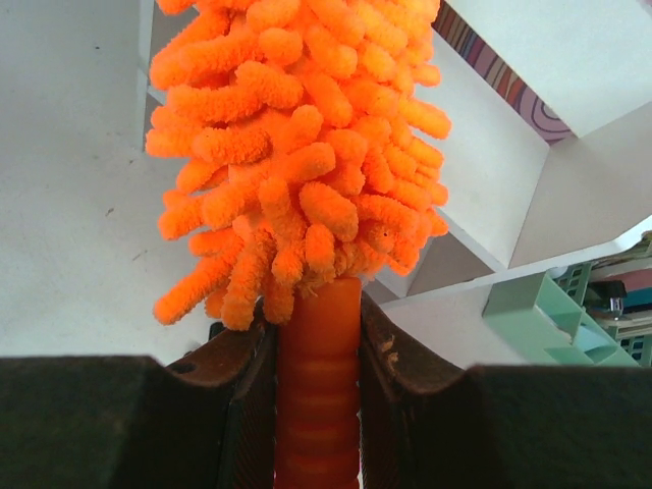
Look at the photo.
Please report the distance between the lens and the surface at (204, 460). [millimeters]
53
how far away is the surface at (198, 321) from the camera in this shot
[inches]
17
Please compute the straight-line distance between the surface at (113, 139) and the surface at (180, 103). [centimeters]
42
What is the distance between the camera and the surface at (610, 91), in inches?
12
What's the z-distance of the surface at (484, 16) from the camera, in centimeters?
30
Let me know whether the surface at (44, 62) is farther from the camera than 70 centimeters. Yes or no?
no
